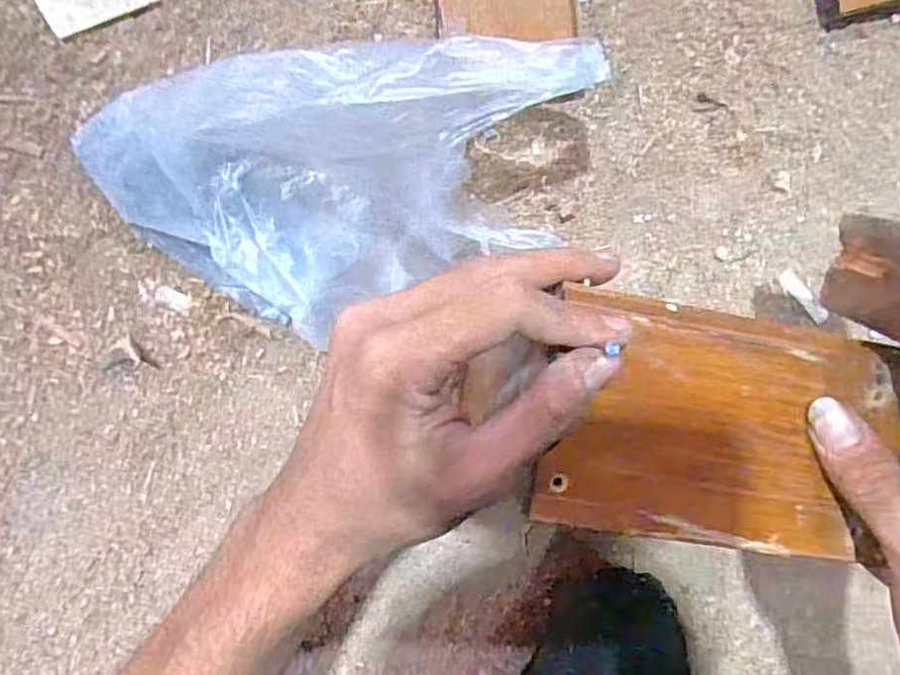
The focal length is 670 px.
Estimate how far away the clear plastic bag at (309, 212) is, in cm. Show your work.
Opposite edges: (80, 128), (608, 78)
Real span ~ 26.3 cm
Span in pixels = sqrt((608 - 80)**2 + (128 - 78)**2) = 530 px
Distance = focal length * real span / span in pixels = 670 * 26.3 / 530 = 33.2 cm
